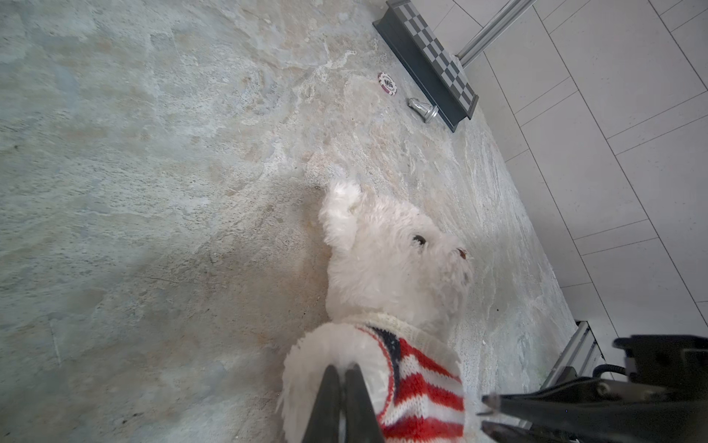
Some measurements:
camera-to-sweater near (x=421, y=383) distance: 13.2 cm
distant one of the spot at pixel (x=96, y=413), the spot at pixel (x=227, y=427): The spot at pixel (x=227, y=427)
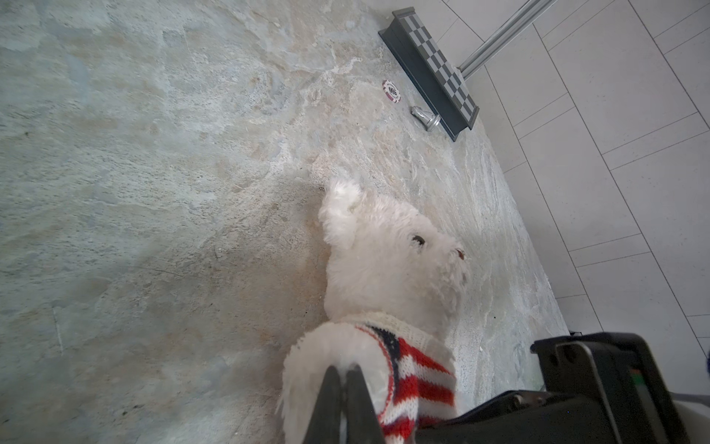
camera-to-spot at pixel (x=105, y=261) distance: 14.7 cm
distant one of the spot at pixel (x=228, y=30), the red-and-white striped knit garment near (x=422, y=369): The spot at pixel (x=228, y=30)
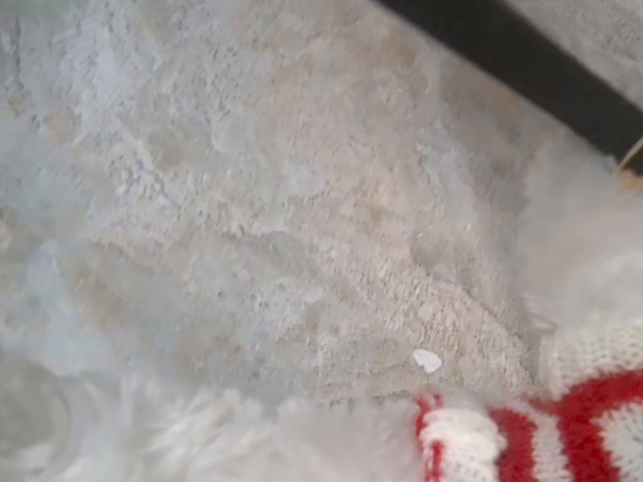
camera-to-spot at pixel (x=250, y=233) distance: 23.0 cm
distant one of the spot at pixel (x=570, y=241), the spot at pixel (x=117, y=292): The spot at pixel (x=117, y=292)
